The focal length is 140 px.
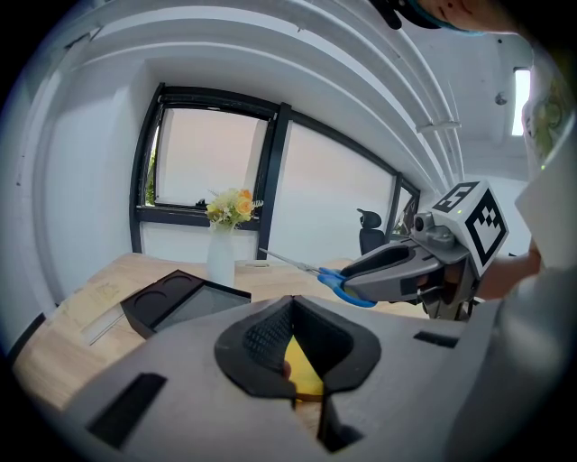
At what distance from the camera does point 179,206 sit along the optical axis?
85.2 cm

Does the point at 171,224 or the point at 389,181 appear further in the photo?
the point at 389,181

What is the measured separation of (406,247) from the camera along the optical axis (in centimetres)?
14.1

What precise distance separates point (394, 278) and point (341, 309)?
6.9 cm

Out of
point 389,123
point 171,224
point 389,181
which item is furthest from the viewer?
point 389,181

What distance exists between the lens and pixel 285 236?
1.113 metres

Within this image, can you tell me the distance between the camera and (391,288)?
0.107m

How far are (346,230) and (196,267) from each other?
1332 millimetres

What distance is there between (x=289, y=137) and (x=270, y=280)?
102.5cm

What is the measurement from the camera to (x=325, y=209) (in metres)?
1.213

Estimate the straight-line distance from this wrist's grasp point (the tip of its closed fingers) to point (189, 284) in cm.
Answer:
35.2

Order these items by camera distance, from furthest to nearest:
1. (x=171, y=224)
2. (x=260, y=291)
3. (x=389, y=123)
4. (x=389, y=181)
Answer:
1. (x=389, y=181)
2. (x=389, y=123)
3. (x=171, y=224)
4. (x=260, y=291)

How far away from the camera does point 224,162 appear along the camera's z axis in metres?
0.903

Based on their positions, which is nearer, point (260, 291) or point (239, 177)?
point (260, 291)

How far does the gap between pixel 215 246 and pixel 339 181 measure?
120.3 cm

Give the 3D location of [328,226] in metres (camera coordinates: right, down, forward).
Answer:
(0.371, -0.034, 1.268)

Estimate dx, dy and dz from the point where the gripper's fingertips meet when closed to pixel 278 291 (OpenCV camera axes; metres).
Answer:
(-0.051, 0.176, 0.372)

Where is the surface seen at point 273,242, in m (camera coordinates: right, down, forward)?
(-0.129, 0.095, 1.083)

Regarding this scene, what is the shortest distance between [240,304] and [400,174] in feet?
7.399

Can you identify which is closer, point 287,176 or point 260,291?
point 260,291

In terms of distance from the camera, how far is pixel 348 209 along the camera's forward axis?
1327mm

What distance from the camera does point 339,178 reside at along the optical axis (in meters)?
1.208

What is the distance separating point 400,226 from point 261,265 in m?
2.579

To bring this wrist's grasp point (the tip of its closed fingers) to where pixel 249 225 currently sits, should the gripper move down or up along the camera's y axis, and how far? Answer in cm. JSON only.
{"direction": "up", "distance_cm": 9.1}

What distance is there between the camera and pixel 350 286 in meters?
0.127

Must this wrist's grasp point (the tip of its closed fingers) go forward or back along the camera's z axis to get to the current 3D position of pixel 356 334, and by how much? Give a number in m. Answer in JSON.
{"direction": "back", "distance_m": 0.057}

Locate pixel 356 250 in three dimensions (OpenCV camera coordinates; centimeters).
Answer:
(79.5, 23.7, 151.7)
